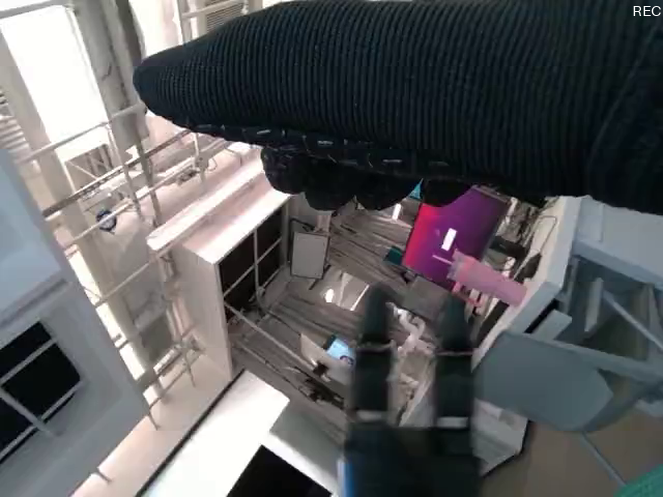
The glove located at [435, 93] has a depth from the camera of 6.4 cm.
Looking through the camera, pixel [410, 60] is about 6.4 cm away.
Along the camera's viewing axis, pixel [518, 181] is 6.5 cm out.
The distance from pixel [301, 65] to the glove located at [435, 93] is 2.3 cm.
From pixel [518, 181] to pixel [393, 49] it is 2.9 cm.
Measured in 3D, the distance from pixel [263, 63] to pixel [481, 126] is 3.9 cm.
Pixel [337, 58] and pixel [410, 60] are 1.2 cm apart.
